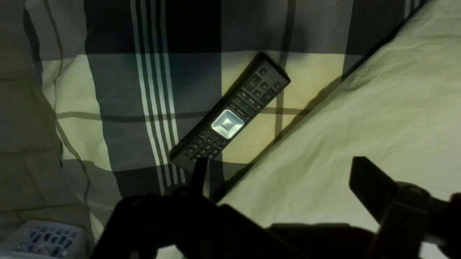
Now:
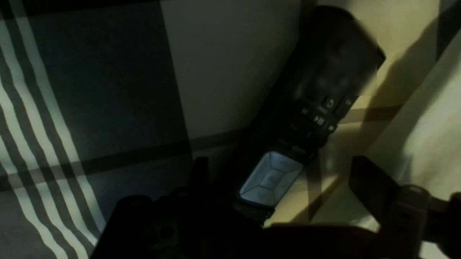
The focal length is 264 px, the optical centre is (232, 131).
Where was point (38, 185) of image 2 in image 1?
[155, 121]
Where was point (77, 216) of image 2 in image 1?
[168, 135]
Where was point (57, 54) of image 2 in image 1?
[176, 69]
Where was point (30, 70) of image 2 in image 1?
[164, 74]
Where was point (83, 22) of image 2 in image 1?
[188, 59]
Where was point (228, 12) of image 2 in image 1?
[247, 60]
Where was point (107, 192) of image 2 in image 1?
[182, 128]
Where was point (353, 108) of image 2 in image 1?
[296, 106]
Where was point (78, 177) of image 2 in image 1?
[172, 120]
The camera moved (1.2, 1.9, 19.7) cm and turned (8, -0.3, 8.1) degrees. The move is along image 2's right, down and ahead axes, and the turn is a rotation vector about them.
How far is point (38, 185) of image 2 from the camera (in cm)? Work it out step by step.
Same point in image 1: (155, 121)
Lens distortion: small
With the camera's turn undone = (155, 121) rotated by (-8, 0.3, -8.1) degrees = (158, 169)
Disparity in x = 158 − 38 = 120 px
Pixels from centre = 158 − 232 = -74 px
Depth = (focal length × move right − pixels from centre × move ahead) / disparity = (264 × 1.2 − (-74) × 19.7) / 120 = (316.8 − (-1457.8)) / 120 = 1774.6 / 120 = 14.8 cm
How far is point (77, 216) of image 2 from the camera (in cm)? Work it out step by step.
Same point in image 1: (168, 135)
Lens distortion: small
With the camera's turn undone = (168, 135) rotated by (-8, 0.3, -8.1) degrees = (172, 181)
Disparity in x = 172 − 77 = 95 px
Pixels from centre = 172 − 232 = -60 px
Depth = (focal length × move right − pixels from centre × move ahead) / disparity = (264 × 1.2 − (-60) × 19.7) / 95 = (316.8 − (-1182)) / 95 = 1498.8 / 95 = 15.8 cm
